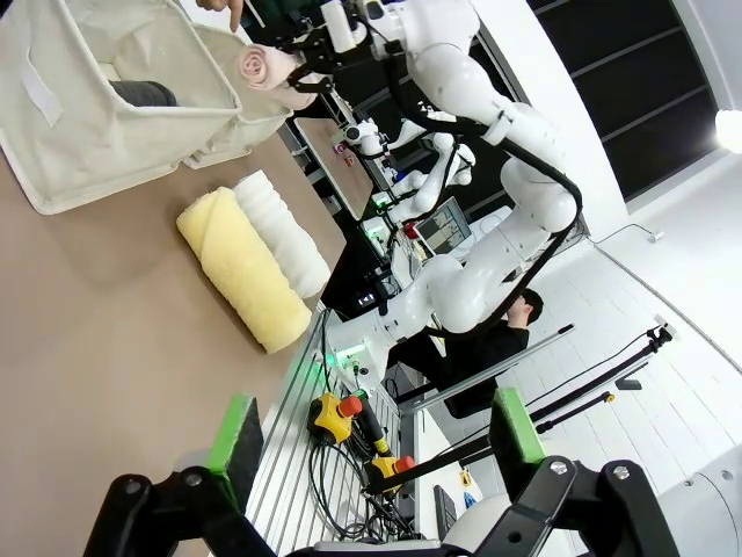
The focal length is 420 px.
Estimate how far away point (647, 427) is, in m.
2.223
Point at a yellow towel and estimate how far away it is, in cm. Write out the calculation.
Pixel: (245, 267)
Edge pixels: (197, 199), (290, 343)
Size in pixels = √((290 - 197)² + (343 - 199)²) = 171 px
True size ≈ 21.3 cm
Distance from the camera = focal length · true size / size in pixels = 420 · 21.3 / 171 = 52.3 cm
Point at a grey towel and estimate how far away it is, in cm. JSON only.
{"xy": [145, 94], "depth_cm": 40.7}
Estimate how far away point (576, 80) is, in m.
3.993
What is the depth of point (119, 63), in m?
0.477
